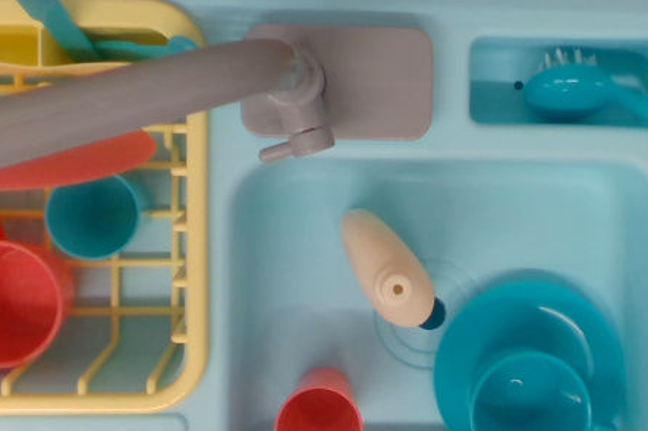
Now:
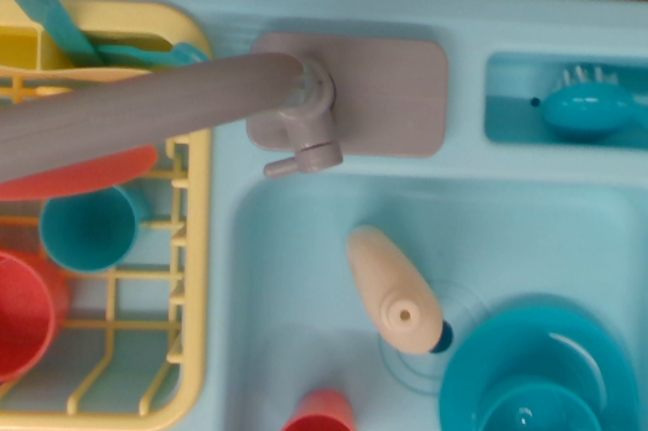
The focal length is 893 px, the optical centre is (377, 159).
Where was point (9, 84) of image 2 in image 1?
[10, 81]
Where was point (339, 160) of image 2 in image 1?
[331, 143]
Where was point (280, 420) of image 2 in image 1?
[282, 396]
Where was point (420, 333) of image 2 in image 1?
[412, 306]
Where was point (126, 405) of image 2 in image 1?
[134, 384]
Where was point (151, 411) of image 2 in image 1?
[158, 389]
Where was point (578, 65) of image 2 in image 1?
[558, 48]
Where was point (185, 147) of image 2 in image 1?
[183, 136]
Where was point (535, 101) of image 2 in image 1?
[519, 85]
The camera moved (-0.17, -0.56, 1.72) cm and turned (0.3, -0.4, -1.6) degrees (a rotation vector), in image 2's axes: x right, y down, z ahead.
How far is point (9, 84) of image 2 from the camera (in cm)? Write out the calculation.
In image 1: (10, 81)
Lens distortion: small
Corrected for the turn = (10, 81) rotated by (-0.3, 0.4, 1.6) degrees = (20, 76)
Disparity in x = 20 - 9 = 11 px
Pixels from centre = 20 - 377 = -357 px
Depth = (focal length * move right - pixels from centre * move ahead) / disparity = (893 * (-0.17) - (-357) * 1.72) / 11 = (-151.81 - (-614.04)) / 11 = 462.23 / 11 = 42.0 cm
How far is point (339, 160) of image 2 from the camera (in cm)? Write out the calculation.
In image 1: (331, 143)
Lens distortion: small
Corrected for the turn = (331, 143) rotated by (-0.3, 0.4, 1.6) degrees = (338, 146)
Disparity in y = 146 - 160 = -14 px
Pixels from centre = 146 - 159 = -13 px
Depth = (focal length * move down - pixels from centre * move ahead) / disparity = (893 * (-0.56) - (-13) * 1.72) / (-14) = (-500.08 - (-22.36)) / (-14) = -477.72 / (-14) = 34.1 cm
